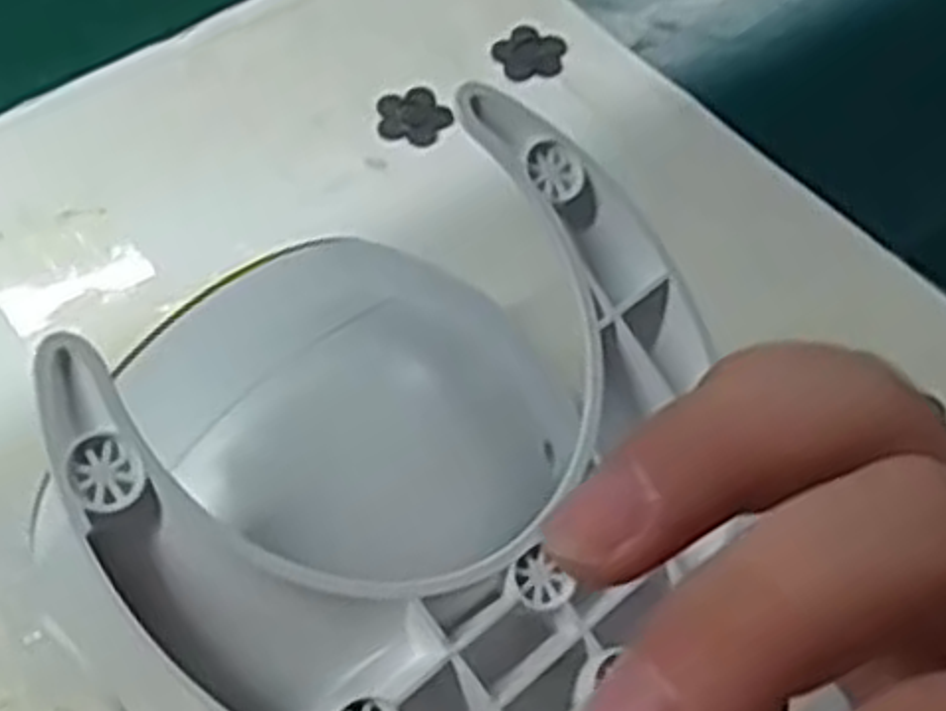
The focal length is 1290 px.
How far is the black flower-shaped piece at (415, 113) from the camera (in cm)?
44.9
